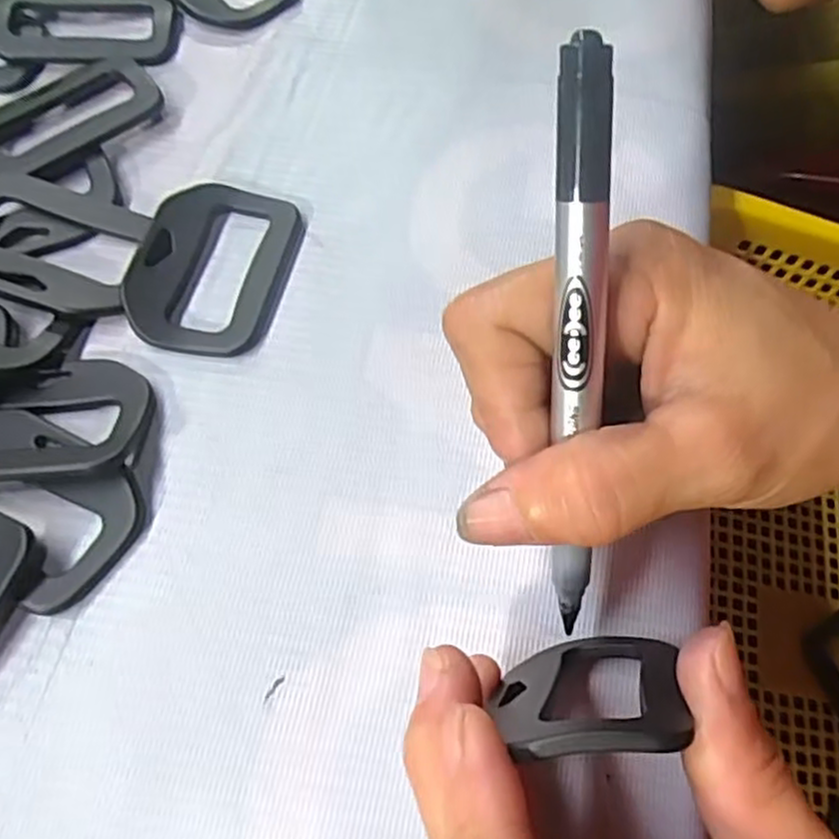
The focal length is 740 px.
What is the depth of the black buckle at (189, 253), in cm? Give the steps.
Edge pixels: (239, 188), (177, 353)
True span ~ 5.4 cm
Span in pixels = sqrt((239 - 177)**2 + (353 - 188)**2) = 176 px
Depth = focal length * true span / span in pixels = 740 * 5.4 / 176 = 22.7 cm
